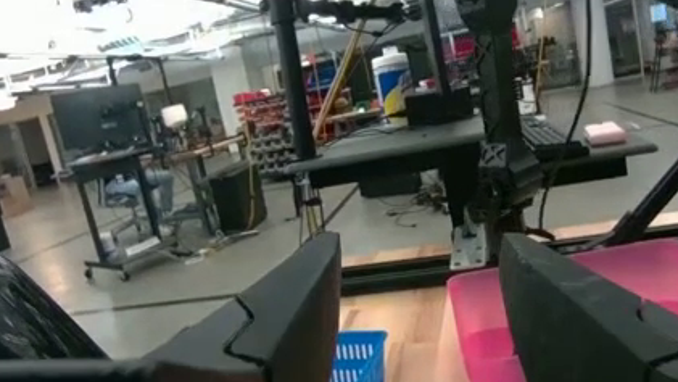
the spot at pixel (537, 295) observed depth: 8.5 cm
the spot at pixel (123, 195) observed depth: 435.2 cm
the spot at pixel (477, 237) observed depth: 78.3 cm
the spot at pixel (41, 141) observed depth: 508.4 cm
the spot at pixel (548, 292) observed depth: 8.1 cm
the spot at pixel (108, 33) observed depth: 490.0 cm
